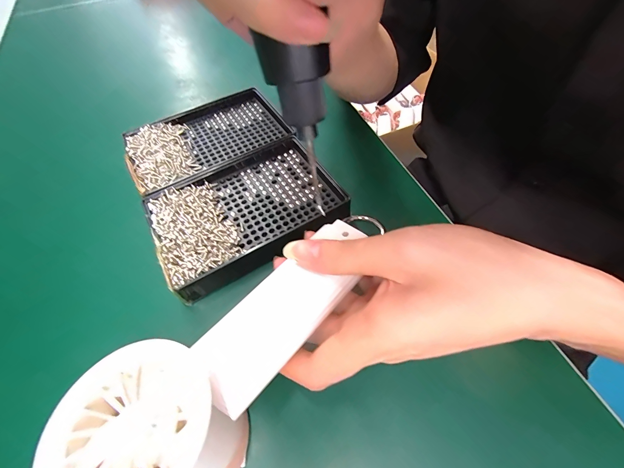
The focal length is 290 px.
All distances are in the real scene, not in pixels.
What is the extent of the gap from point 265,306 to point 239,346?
0.078 feet

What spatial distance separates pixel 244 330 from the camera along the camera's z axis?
15.7 centimetres

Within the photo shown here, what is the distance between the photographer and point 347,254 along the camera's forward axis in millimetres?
150

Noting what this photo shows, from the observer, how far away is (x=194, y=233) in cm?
20.2

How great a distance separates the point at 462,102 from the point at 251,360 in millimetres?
293

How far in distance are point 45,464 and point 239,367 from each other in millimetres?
74

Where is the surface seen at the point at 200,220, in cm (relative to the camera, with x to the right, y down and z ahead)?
(-8.1, -0.9, 21.2)

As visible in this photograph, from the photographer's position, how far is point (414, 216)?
0.24m

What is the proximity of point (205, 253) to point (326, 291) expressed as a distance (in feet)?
0.29

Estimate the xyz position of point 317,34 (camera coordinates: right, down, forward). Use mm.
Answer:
(2, -69, 102)

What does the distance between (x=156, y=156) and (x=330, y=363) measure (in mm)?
215

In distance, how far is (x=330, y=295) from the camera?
160 mm

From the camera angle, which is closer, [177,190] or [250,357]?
[250,357]

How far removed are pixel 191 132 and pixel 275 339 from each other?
0.22 meters

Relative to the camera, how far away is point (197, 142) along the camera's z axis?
268 mm

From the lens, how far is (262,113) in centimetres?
29.1

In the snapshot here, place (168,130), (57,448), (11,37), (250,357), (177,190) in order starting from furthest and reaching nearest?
1. (11,37)
2. (168,130)
3. (177,190)
4. (250,357)
5. (57,448)

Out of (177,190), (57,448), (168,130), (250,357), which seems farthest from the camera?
(168,130)

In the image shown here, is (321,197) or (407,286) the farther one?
(321,197)

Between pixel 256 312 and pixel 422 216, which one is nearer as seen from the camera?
pixel 256 312

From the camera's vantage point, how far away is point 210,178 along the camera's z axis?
0.788 ft

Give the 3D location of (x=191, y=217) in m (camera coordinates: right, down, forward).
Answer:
(-0.087, -0.012, 0.212)

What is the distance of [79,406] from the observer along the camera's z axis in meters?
0.12
